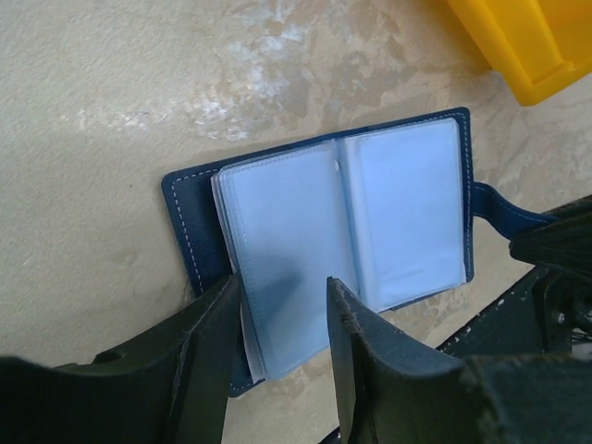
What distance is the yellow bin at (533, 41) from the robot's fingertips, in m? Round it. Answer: 0.18
